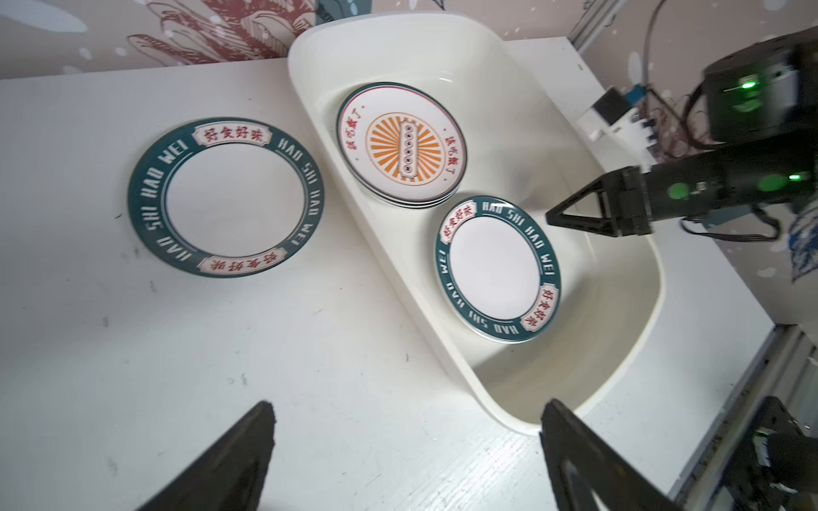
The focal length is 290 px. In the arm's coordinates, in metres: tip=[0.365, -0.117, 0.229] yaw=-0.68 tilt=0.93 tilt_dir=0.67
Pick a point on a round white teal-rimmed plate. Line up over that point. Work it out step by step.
Round white teal-rimmed plate: at (495, 258)
Going straight down, the gripper lands at: (342, 400)
Gap right in the picture ≈ 0.186 m
Gap up in the picture ≈ 0.158 m
Picture right, in the arm's axes = (cos(yaw), sin(yaw)) = (cos(-0.68), sin(-0.68)) = (0.778, -0.629)
Picture up, in the arm's axes = (-sin(yaw), cos(yaw)) = (0.629, 0.778)
Move = gap right · picture right + gap up · picture up = 0.186 · (0.778, -0.629) + 0.158 · (0.629, 0.778) = (0.244, 0.006) m
Target = tip + move = (0.365, -0.117) + (0.244, 0.006) = (0.609, -0.111) m
Length of the move = √(0.244² + 0.006²) = 0.244 m
Lined up before the move (within 0.02 m)? 0.244 ≥ 0.02, so no
